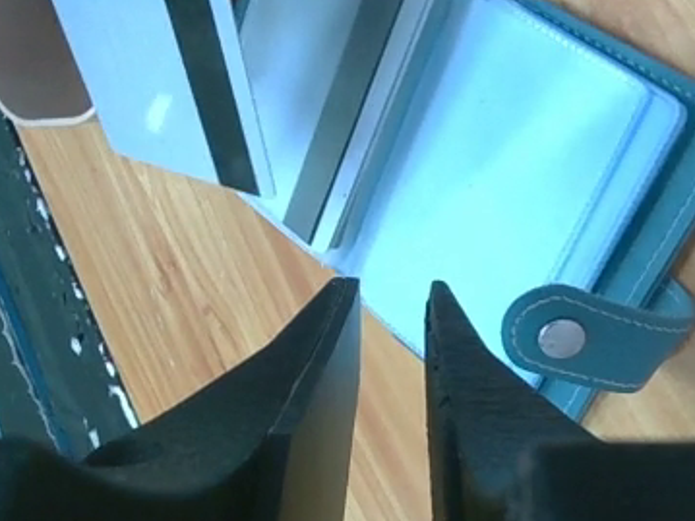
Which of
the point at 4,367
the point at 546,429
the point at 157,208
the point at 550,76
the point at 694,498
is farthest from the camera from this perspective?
the point at 4,367

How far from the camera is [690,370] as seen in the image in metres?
0.189

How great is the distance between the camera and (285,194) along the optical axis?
0.838 ft

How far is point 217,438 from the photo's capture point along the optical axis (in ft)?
0.264

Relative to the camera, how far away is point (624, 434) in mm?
204

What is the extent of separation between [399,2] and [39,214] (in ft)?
0.795

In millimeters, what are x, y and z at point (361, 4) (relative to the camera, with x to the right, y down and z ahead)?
(4, -69, 220)

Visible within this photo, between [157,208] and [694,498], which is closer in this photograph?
[694,498]

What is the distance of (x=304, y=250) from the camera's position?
27.3 centimetres

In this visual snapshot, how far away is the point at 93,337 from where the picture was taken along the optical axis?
377 mm

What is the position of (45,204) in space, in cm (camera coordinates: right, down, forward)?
(-13.6, -2.6, 38.9)

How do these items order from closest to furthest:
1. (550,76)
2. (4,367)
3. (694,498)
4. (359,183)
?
(694,498) → (550,76) → (359,183) → (4,367)

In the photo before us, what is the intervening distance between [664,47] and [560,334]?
0.069m

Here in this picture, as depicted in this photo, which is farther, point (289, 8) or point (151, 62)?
point (289, 8)

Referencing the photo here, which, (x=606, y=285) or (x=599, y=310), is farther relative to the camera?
(x=606, y=285)

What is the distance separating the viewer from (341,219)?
0.243 meters

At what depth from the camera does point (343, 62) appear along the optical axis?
0.750 feet

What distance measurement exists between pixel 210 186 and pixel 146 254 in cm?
5.3

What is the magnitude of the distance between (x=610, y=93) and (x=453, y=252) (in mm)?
60

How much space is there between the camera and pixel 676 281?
0.185 meters

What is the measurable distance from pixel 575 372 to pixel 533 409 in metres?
0.091

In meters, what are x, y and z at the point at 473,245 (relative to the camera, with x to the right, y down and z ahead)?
(0.033, -0.004, 0.213)

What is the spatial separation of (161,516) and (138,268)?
1.000 ft
